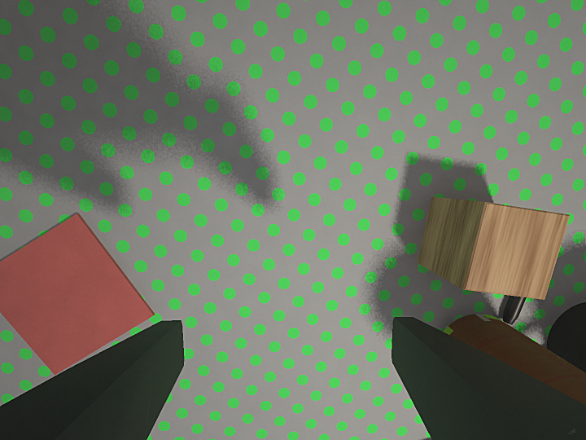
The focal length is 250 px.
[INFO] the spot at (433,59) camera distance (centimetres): 17.1
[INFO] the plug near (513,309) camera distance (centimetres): 19.3
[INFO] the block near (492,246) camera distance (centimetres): 13.9
